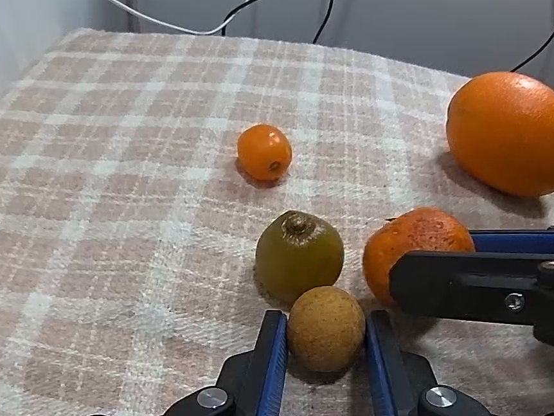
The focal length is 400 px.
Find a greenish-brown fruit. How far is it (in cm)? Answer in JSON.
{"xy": [300, 253], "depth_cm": 12.9}
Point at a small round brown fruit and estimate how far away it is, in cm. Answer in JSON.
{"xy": [325, 320], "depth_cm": 11.1}
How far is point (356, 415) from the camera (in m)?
0.115
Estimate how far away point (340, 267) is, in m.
0.138
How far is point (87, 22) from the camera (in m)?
0.300
